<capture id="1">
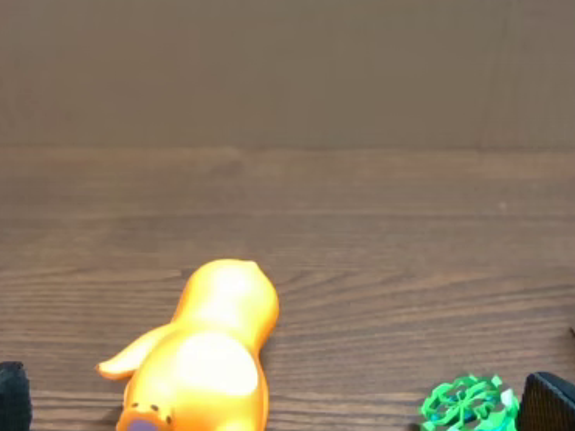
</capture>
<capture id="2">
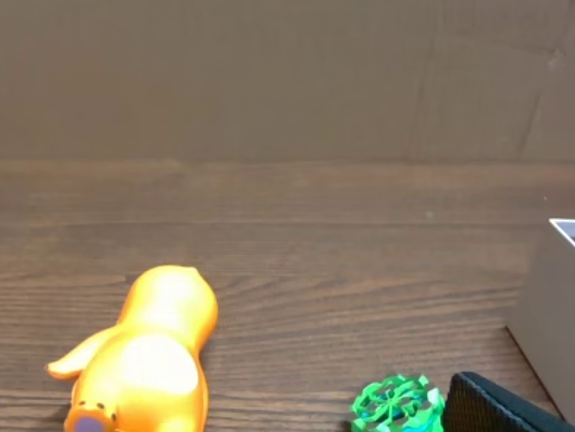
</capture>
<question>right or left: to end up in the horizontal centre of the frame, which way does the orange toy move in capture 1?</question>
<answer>Right</answer>
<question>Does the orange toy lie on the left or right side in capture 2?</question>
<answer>Left</answer>
